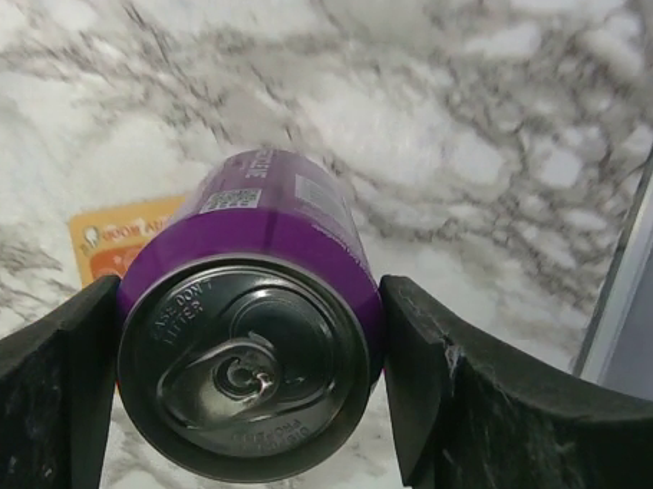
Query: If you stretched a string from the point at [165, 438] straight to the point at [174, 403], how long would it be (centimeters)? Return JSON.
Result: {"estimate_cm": 1}
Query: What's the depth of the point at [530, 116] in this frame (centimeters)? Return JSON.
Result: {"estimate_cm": 31}
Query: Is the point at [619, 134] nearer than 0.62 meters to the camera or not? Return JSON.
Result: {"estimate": true}
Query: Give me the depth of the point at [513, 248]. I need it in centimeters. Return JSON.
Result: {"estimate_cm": 32}
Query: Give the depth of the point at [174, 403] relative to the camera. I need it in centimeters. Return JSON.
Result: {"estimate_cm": 12}
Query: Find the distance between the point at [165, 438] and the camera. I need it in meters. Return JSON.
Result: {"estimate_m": 0.12}
